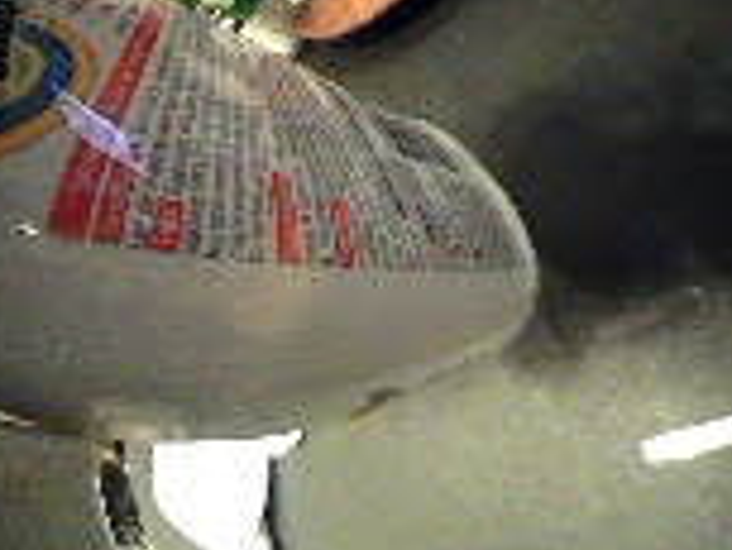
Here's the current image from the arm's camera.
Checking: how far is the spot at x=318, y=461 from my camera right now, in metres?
0.269 metres.
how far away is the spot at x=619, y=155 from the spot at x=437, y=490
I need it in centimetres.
21.2 centimetres.
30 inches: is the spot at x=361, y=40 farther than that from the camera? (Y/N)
N.
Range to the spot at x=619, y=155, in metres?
0.145 metres.
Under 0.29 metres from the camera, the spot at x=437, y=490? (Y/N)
Y.
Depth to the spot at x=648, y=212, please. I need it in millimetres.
134 millimetres.
